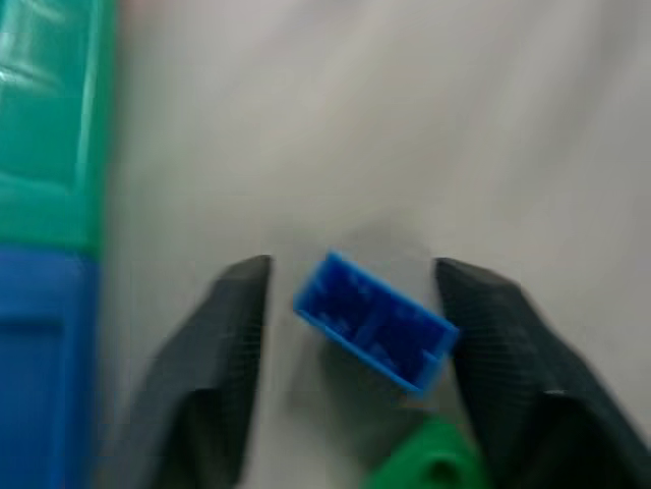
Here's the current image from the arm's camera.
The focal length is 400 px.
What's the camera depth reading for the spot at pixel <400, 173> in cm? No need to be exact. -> 12cm
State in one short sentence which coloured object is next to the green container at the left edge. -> A larger blue container is right next to the green one.
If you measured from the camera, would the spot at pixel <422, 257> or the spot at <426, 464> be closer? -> The spot at <426, 464>
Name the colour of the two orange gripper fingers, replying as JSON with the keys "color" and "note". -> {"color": "black", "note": "The gripper fingers are black, not orange."}
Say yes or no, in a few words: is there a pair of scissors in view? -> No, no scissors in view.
